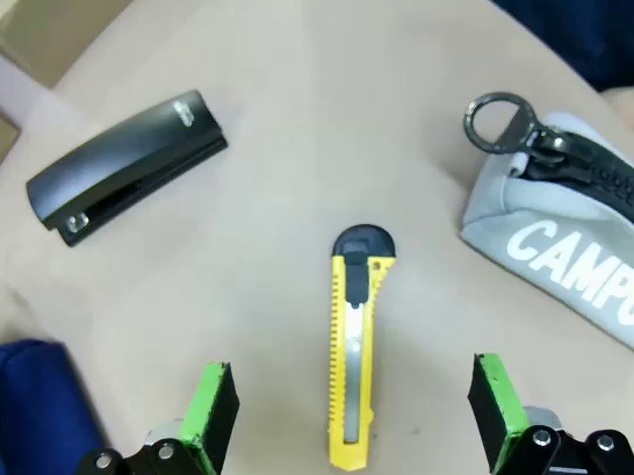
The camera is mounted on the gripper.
The point at [45, 312] is how far from the camera?
Options: 22.9 cm | 32.3 cm

22.9 cm

Which sits in front relative to the camera, the point at [531, 99] or the point at [562, 120]?
Options: the point at [562, 120] | the point at [531, 99]

the point at [562, 120]

how far apart the point at [395, 430] and the point at [562, 120]
Options: 20.6 cm | 6.7 cm | 11.7 cm | 36.2 cm

20.6 cm

I want to know how far the point at [474, 67] is from the camera.
Options: 132.7 cm | 28.2 cm | 61.2 cm | 288.1 cm

28.2 cm

What's the range from the camera to the point at [395, 430]?
Options: 64.8 cm | 23.7 cm | 39.2 cm

23.7 cm

Given the point at [49, 422] and the point at [404, 357], return the one farther from the camera.
Options: the point at [404, 357] | the point at [49, 422]

the point at [404, 357]

